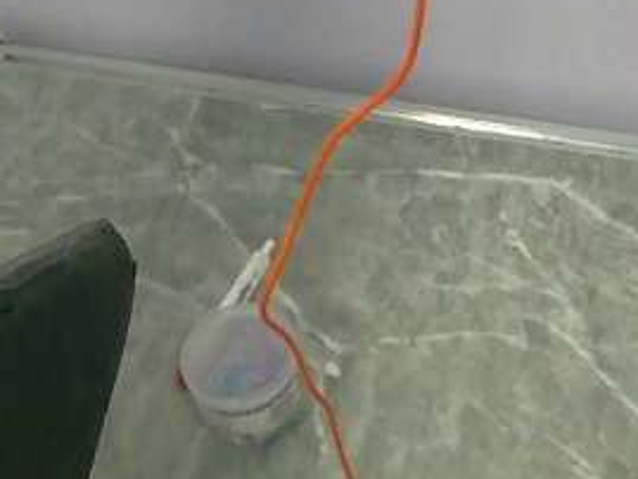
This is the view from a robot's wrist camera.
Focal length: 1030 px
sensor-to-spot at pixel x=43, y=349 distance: 126 mm.
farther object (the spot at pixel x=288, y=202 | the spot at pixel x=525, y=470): The spot at pixel x=288, y=202.
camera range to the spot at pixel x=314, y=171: 666 mm.
